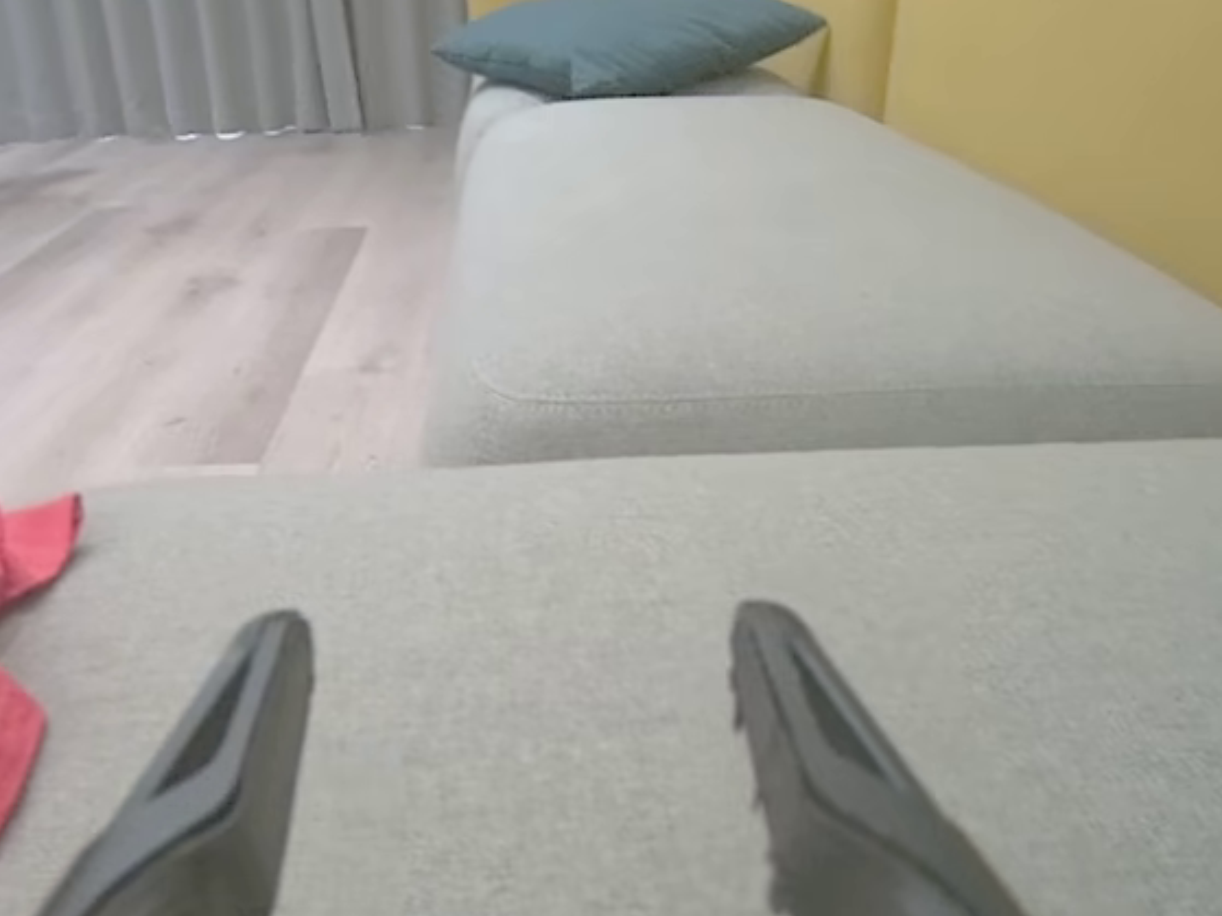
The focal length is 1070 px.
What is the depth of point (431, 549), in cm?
41.8
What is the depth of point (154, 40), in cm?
353.5
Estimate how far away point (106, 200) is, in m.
2.819
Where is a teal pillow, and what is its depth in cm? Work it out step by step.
Position in the image: (656, 33)
Endpoints: (439, 56), (821, 18)
Span in pixels = sqrt((821 - 439)**2 + (56 - 18)**2) = 384 px
Real span ~ 64.3 cm
Depth = focal length * real span / span in pixels = 1070 * 64.3 / 384 = 179.2 cm
